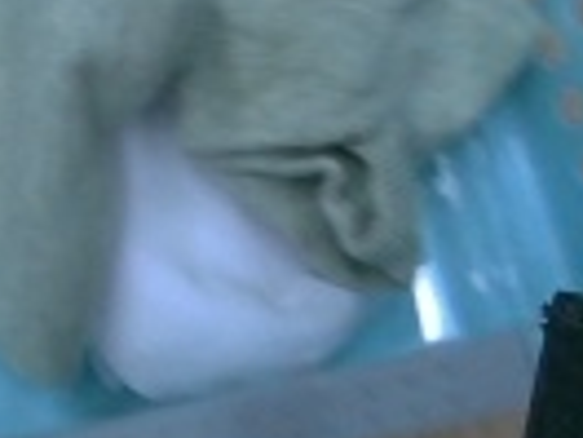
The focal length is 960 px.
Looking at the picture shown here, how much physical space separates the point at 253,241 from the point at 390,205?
0.029 metres

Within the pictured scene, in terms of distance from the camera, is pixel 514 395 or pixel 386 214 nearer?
pixel 514 395

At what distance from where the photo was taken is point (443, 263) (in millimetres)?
235

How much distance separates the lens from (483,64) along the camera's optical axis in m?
0.225

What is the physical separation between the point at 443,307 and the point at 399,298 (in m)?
0.010

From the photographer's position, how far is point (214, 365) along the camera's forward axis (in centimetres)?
19.5

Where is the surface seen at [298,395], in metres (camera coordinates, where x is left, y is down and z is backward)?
(-0.001, 0.025, -0.136)

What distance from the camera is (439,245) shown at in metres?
0.236

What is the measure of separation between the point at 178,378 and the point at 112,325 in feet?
0.057

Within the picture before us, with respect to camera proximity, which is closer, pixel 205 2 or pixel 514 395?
pixel 514 395

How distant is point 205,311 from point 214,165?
0.029 m

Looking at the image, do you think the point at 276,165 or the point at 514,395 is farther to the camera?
the point at 276,165

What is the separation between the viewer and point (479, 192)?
9.53 inches

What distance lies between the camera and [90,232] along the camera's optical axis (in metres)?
0.174

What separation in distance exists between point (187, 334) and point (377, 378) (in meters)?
0.063

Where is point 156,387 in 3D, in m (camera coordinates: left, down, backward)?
(0.027, 0.034, -0.194)

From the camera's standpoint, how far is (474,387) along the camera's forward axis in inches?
5.62

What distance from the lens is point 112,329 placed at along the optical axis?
0.190 meters

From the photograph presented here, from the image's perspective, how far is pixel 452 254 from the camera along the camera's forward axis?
236 millimetres

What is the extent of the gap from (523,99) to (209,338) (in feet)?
0.325

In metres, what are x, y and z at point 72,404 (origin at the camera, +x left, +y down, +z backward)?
(0.048, 0.041, -0.205)
